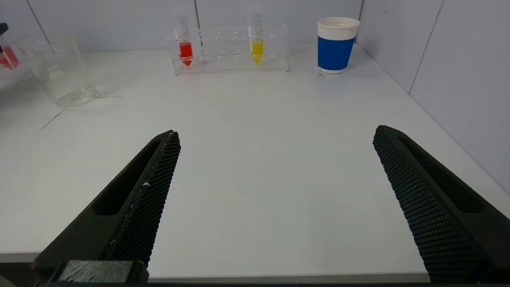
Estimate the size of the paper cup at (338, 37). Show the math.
True span ≈ 10.9 cm
Edges: (338, 17), (338, 73)
Span in the image = 73 − 17 = 56 px
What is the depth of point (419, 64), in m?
0.409
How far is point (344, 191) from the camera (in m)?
0.278
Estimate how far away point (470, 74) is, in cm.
31.0
